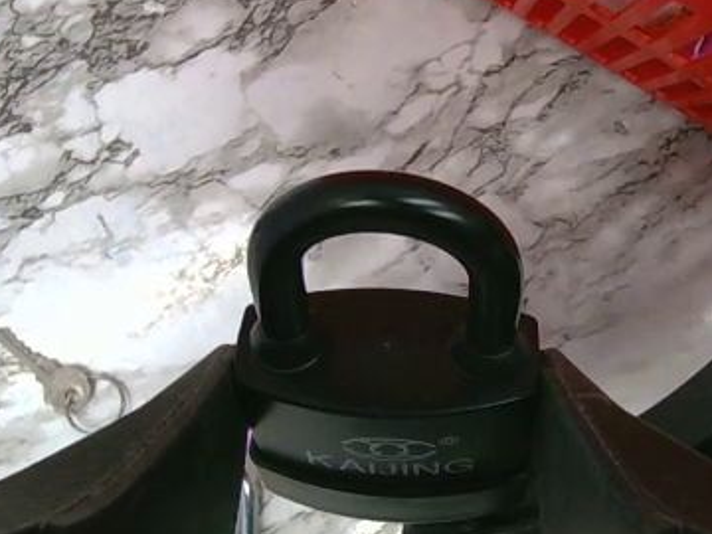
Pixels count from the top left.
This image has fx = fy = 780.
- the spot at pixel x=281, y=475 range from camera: 14 centimeters
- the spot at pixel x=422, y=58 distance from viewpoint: 31 centimeters
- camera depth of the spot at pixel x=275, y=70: 31 centimeters
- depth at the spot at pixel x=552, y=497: 12 centimeters
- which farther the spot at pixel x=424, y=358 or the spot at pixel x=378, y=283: the spot at pixel x=378, y=283
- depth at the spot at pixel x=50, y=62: 31 centimeters
